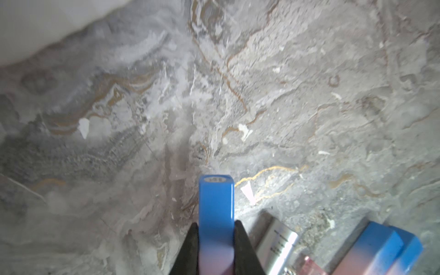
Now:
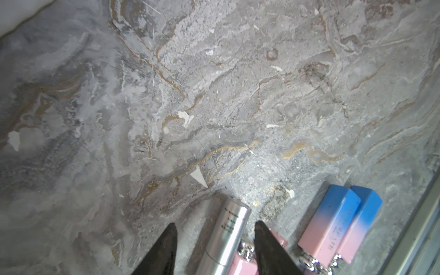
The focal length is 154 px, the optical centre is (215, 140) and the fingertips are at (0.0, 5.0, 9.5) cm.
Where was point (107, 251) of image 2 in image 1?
[153, 252]
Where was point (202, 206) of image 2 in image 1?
[247, 222]
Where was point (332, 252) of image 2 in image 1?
out of view
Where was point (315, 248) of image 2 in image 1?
out of view
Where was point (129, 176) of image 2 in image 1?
[184, 181]
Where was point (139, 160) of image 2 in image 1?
[196, 167]
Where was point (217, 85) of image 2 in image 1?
[279, 103]
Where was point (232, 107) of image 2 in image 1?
[289, 127]
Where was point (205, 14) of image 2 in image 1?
[278, 31]
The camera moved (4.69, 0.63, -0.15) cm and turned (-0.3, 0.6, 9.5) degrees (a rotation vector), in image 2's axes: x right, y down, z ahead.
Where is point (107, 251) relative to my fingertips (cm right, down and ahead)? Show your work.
Same point in image 1: (153, 252)
Lens distortion: small
Corrected for the turn = (153, 252) rotated by (0.3, -0.6, -9.5) degrees = (171, 260)
Shift in x = 171 - 107 = 64 px
Pixels from centre = 171 - 215 = -44 px
Depth = (focal length · move right - pixels from centre · move ahead) / shift = (154 · 4.69 - (-44) · (-0.15)) / 64 = (722.26 - 6.6) / 64 = 715.66 / 64 = 11.2 cm
Right of the camera ≈ -7.9 cm
Down from the camera ≈ 7.6 cm
From the fingertips = (right, down, depth) - fingertips = (-7.9, 7.6, 11.2) - (0.0, 5.0, 9.5) = (-7.9, 2.6, 1.7) cm
Between the fingers? no
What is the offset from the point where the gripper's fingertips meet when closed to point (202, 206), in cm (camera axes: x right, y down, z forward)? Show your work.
Same point in image 1: (247, 222)
Lens distortion: small
Corrected for the turn = (247, 222) rotated by (0.3, -0.6, -9.5) degrees = (258, 215)
Shift in x = 258 - 202 = 56 px
Pixels from centre = 258 - 215 = 43 px
Depth = (focal length · move right - pixels from centre · move ahead) / shift = (154 · 4.69 - 43 · (-0.15)) / 56 = (722.26 - (-6.45)) / 56 = 728.71 / 56 = 13.0 cm
Right of the camera ≈ -1.1 cm
Down from the camera ≈ 5.2 cm
From the fingertips = (right, down, depth) - fingertips = (-1.1, 5.2, 13.0) - (0.0, 5.0, 9.5) = (-1.1, 0.2, 3.5) cm
Between the fingers? no
